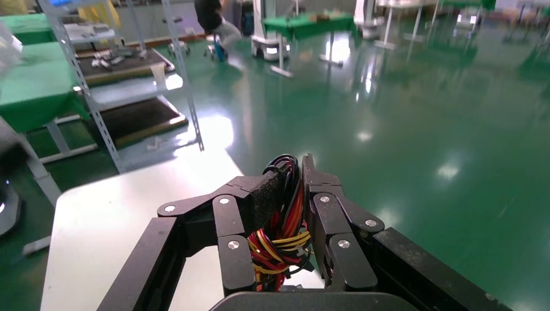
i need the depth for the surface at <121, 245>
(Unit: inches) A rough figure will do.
Roughly 31 inches from the viewpoint.

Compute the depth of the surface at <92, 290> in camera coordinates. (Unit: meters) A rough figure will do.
Depth: 0.68 meters.

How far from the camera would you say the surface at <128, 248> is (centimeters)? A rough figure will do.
77 centimeters, roughly.

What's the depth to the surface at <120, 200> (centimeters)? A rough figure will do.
Roughly 93 centimeters from the viewpoint.

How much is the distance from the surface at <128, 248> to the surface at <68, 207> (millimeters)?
Close to 326 millimeters.

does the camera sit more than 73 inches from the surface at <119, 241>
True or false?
False.

